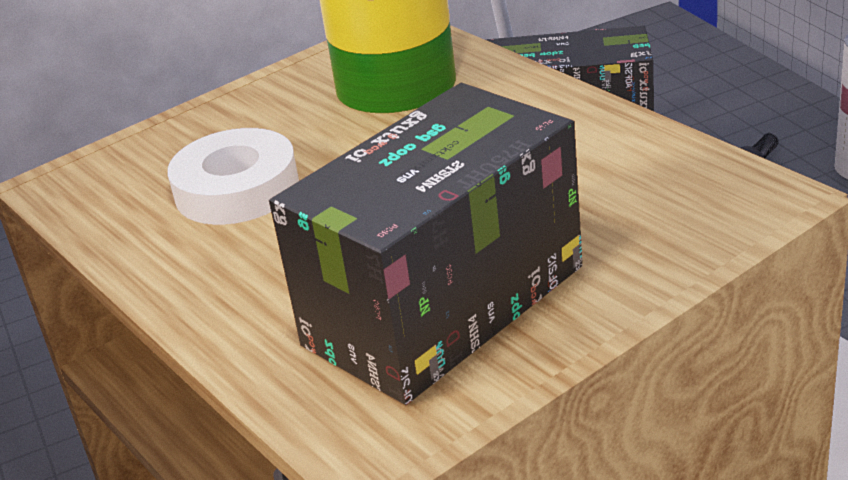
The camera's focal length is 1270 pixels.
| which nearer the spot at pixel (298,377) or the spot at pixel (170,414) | the spot at pixel (298,377) |
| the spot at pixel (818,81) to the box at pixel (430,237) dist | 1.006 m |
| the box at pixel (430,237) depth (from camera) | 0.522 m |
